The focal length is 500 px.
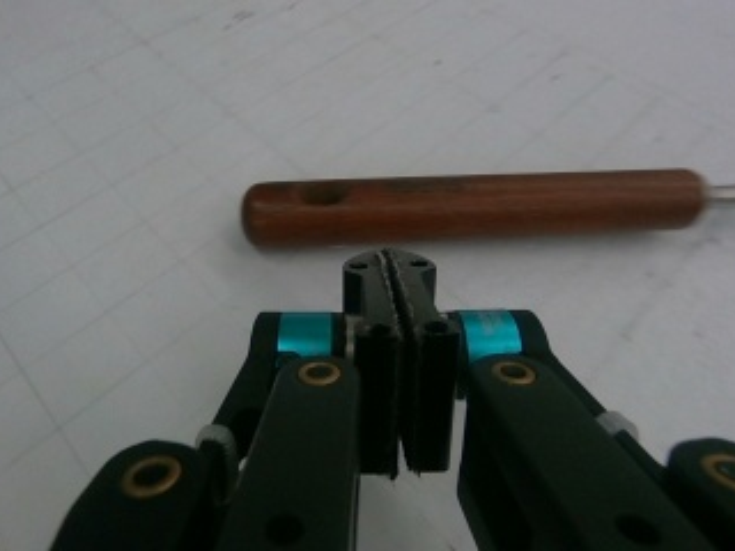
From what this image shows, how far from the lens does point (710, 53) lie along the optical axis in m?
0.207

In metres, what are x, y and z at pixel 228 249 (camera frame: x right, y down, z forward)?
(-0.040, -0.008, 0.142)

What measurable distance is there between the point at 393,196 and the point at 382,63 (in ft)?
0.260

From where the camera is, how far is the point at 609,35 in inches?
8.30

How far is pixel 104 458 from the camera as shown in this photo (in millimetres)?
110

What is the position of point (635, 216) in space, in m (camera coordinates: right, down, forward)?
(0.075, -0.016, 0.145)

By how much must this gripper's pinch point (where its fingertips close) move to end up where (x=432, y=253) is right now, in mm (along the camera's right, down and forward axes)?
(18, -13, 34)

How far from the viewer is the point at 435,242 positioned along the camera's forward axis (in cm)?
14.8

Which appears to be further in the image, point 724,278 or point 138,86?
point 138,86

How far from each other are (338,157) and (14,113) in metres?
0.116

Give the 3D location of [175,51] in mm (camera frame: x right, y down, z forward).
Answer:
(-75, -88, 190)

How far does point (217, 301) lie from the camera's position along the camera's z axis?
0.436 ft

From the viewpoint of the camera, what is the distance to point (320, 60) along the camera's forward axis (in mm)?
191

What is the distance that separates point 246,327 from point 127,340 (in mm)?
31

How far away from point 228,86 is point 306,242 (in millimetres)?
80

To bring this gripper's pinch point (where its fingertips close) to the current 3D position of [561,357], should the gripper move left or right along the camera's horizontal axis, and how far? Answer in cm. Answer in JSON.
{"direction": "right", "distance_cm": 4.9}

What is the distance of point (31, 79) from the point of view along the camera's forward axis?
17.6 cm

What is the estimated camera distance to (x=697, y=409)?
0.126 metres

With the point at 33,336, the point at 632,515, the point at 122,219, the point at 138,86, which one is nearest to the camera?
the point at 632,515

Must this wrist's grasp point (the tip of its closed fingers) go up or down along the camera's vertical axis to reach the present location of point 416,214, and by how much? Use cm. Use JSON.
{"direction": "up", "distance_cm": 2.3}

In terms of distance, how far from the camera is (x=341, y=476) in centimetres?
5.2

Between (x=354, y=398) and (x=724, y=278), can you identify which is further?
(x=724, y=278)

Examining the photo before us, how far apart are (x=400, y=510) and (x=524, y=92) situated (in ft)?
0.494

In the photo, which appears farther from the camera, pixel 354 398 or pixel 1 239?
pixel 1 239

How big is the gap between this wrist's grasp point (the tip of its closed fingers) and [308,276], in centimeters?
3.2

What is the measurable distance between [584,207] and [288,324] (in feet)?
0.324

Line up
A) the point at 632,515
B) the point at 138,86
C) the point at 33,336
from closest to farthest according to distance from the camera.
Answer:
the point at 632,515, the point at 33,336, the point at 138,86
